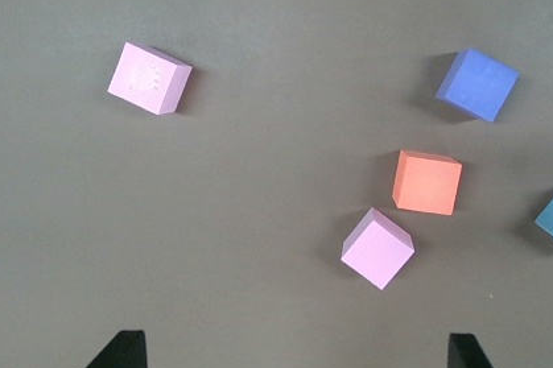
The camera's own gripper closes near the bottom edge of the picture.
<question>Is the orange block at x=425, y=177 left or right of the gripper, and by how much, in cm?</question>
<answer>right by 11.7</answer>
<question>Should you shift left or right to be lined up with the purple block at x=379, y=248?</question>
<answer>right</answer>
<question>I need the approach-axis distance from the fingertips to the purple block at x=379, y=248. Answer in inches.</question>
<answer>16.3</answer>
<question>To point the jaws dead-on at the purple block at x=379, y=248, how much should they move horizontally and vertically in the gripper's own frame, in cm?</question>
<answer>right by 6.7, down by 6.4</answer>
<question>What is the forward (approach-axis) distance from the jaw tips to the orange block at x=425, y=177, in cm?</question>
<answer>40.8</answer>
